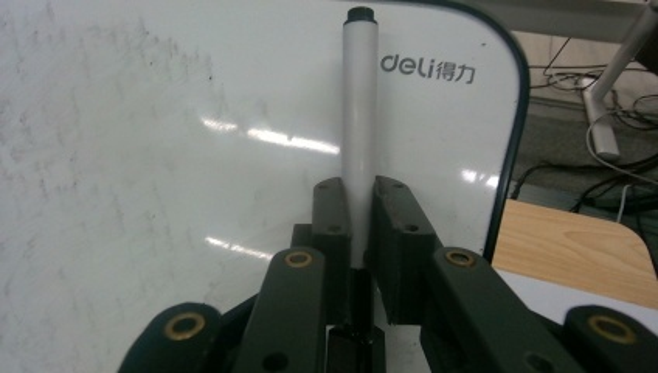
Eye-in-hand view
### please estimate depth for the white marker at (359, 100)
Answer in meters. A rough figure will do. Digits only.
0.08

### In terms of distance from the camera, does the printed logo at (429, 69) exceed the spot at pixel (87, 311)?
No.

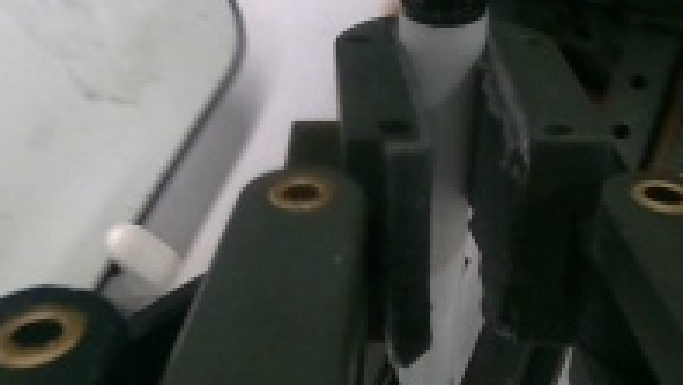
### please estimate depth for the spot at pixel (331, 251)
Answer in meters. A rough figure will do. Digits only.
0.07

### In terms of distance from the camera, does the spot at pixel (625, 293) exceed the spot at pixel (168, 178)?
No.

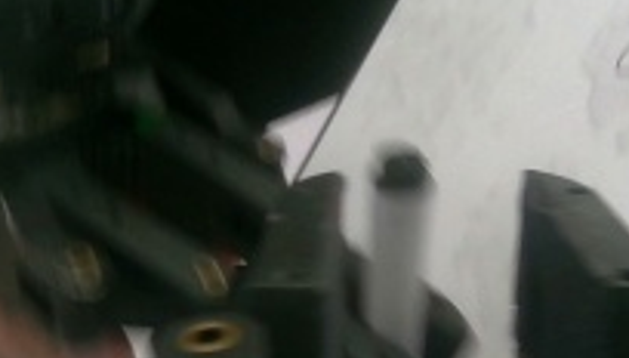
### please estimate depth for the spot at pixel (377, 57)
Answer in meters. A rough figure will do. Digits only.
0.36

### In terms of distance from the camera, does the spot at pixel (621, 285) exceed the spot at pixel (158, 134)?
No.

